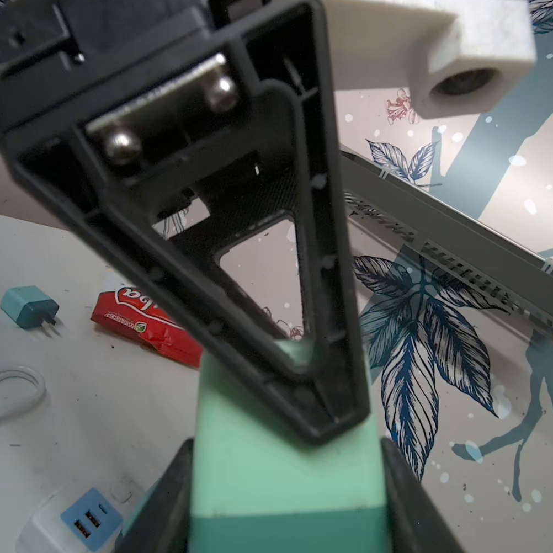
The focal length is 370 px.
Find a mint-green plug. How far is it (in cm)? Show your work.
Pixel: (276, 462)
Edges: (192, 468), (383, 468)
Span in the image = 383 - 192 = 191 px
Real span ≈ 4.0 cm
Depth = focal length · real span / span in the image = 370 · 4.0 / 191 = 7.7 cm
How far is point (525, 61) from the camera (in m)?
0.111
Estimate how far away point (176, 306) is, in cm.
7.4
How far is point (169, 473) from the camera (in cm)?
7.9
